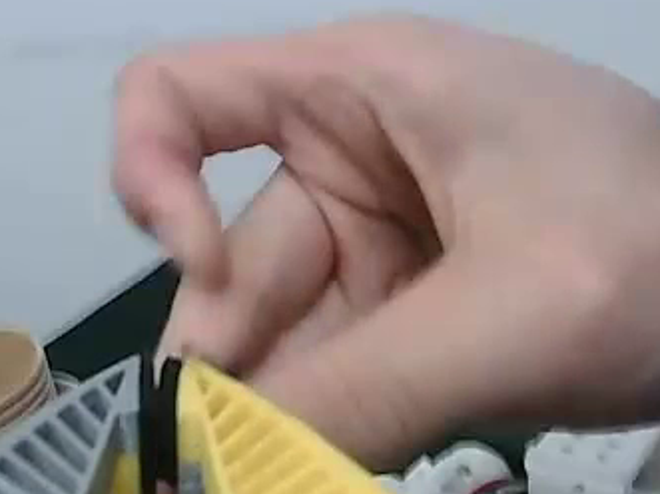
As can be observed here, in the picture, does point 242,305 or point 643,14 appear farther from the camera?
point 643,14

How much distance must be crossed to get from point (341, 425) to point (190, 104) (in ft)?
0.22

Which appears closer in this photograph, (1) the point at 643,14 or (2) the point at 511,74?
(2) the point at 511,74

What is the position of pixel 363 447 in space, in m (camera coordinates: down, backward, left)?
(0.031, -0.143, -0.005)

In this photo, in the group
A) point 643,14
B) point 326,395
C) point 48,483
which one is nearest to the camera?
point 48,483

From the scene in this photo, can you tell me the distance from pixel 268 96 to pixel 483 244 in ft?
0.17

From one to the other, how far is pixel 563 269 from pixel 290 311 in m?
0.06

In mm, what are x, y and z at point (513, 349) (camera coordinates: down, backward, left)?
(16, -144, -28)

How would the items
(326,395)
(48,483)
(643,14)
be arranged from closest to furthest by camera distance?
(48,483)
(326,395)
(643,14)

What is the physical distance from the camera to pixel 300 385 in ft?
0.48

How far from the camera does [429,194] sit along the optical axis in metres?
0.16

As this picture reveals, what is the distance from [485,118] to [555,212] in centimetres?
2.0

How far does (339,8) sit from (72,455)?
1.920 feet

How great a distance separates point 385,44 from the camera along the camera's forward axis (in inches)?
6.50

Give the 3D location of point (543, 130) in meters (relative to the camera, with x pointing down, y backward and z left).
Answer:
(-0.019, -0.154, -0.035)

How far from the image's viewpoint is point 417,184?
0.564 ft

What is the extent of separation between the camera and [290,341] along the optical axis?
0.594 feet

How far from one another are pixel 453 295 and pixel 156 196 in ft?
0.18

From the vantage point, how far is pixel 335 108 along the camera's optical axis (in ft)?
0.56

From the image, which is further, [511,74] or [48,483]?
[511,74]

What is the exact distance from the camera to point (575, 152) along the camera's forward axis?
0.499ft

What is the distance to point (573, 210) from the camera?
14.9cm

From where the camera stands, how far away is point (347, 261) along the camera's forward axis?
18.4cm
